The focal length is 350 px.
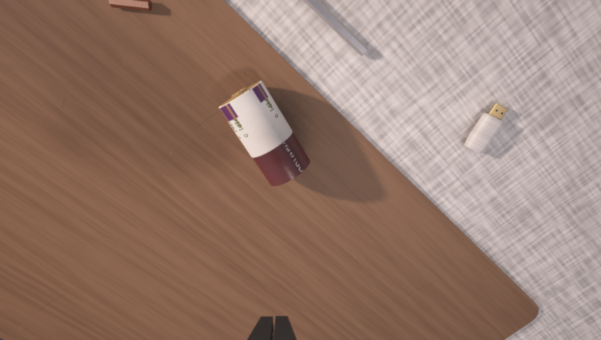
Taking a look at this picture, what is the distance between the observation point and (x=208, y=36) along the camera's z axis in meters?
0.183

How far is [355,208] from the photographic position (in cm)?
22.0

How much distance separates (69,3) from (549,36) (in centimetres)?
24.8

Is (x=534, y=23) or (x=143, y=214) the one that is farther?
(x=143, y=214)

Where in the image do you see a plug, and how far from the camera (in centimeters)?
(486, 129), 19.7 centimeters

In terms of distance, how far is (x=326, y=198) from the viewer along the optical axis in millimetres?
217

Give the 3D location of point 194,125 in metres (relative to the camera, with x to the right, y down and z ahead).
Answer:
(-0.060, -0.025, 0.200)

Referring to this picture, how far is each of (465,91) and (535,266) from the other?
135mm

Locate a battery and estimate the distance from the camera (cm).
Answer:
(265, 134), 17.6 cm

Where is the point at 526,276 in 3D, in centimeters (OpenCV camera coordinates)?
(15.4, 7.3, 24.3)

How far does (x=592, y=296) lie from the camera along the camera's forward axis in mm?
249

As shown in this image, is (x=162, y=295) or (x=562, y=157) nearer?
(x=562, y=157)

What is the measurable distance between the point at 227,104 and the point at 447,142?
0.128m

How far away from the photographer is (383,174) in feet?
0.695

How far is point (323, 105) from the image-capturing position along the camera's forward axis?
197mm

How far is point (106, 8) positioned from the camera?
0.178 meters

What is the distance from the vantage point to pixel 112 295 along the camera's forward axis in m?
0.240

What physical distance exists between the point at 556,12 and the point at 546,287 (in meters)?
0.179

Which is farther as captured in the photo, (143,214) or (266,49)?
(143,214)
